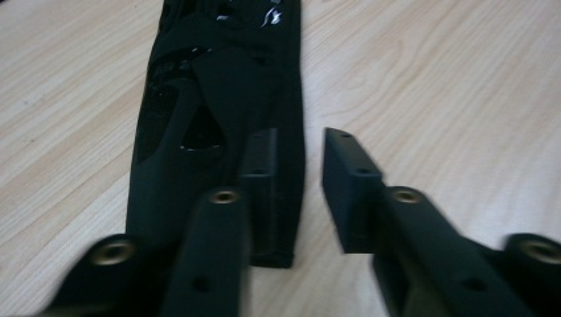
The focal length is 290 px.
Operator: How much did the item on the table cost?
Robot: Can't tell from the photo.
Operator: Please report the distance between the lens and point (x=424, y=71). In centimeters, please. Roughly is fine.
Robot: I'd estimate 18 cm.
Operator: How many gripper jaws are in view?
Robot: Two.
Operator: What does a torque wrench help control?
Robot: How tightly a bolt is turned.
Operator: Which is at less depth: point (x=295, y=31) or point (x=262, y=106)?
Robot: Point (x=262, y=106) sits closer.
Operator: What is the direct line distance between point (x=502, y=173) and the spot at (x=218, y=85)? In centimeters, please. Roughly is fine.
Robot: ~16 cm
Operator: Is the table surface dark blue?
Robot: No, it's light wood-coloured.
